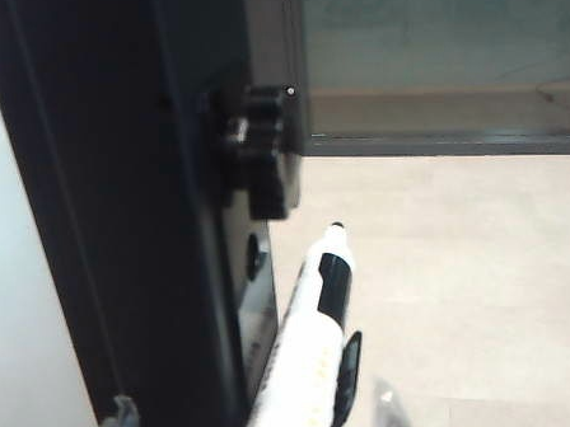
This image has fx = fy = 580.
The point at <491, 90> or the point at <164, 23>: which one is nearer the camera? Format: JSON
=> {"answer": "point at <164, 23>"}
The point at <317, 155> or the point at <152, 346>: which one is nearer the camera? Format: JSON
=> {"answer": "point at <152, 346>"}
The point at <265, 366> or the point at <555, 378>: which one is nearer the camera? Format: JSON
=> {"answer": "point at <265, 366>"}
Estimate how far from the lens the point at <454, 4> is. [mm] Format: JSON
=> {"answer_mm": 1879}
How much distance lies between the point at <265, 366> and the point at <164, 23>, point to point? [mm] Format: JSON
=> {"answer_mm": 76}
